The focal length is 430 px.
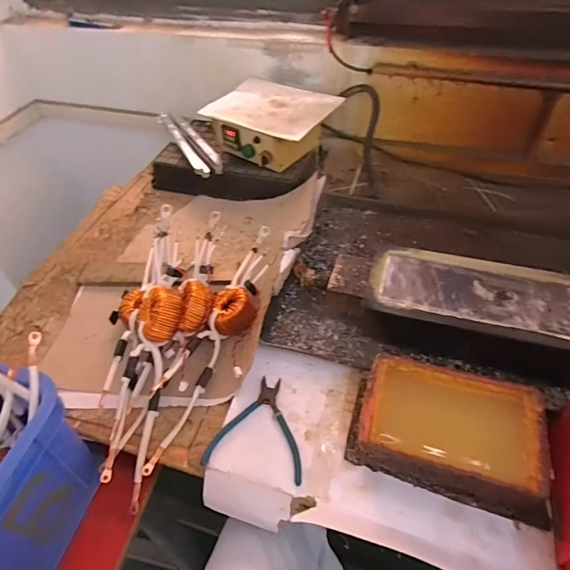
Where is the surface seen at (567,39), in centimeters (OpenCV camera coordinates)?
(51.8, -44.9, 78.9)

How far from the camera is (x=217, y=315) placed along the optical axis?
666 mm

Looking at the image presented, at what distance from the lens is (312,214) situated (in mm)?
752

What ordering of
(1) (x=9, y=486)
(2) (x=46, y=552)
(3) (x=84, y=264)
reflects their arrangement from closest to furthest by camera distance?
(1) (x=9, y=486), (2) (x=46, y=552), (3) (x=84, y=264)

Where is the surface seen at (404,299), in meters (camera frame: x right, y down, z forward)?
(0.168, 0.020, 0.608)

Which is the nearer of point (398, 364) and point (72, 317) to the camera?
point (398, 364)

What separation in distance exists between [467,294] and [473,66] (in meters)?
0.53

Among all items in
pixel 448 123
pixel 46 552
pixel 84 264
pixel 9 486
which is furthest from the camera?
pixel 448 123

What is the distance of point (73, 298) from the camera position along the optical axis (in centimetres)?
77.7

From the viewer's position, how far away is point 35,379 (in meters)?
0.49

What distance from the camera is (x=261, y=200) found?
91.5cm

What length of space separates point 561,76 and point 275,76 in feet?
1.91

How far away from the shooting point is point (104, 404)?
0.59 m

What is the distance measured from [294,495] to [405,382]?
0.20m

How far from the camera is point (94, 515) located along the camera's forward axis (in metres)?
0.58

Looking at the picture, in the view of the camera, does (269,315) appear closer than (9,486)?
No

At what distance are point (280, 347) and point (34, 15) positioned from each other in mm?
1126

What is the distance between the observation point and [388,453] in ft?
1.58

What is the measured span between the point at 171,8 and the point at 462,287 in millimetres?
937

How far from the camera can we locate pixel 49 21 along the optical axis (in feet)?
3.73

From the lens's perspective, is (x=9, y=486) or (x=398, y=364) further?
(x=398, y=364)

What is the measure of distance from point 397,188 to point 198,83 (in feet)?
2.09

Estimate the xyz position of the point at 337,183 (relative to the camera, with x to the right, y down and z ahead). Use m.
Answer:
(0.119, -0.229, 0.974)
